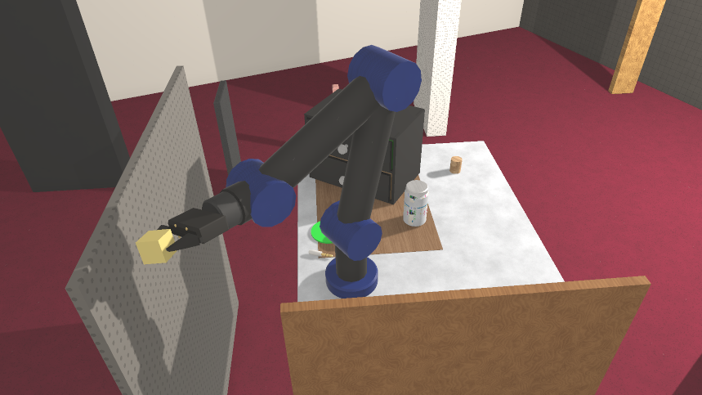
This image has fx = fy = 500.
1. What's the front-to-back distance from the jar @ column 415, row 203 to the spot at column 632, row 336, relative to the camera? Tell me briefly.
Roughly 0.64 m farther from the camera.
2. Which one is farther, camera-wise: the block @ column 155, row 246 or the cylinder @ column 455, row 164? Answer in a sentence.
The cylinder is further away.
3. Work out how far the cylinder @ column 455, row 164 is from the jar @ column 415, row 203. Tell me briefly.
roughly 0.30 m
